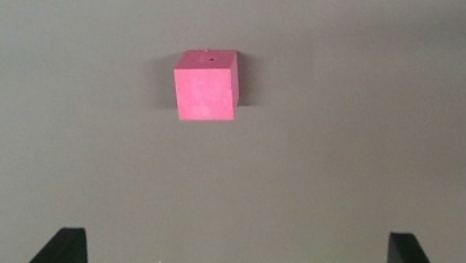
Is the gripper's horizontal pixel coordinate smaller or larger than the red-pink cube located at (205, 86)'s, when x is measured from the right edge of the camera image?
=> Smaller
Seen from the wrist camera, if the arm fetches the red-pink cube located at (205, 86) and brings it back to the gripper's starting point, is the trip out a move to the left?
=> Yes
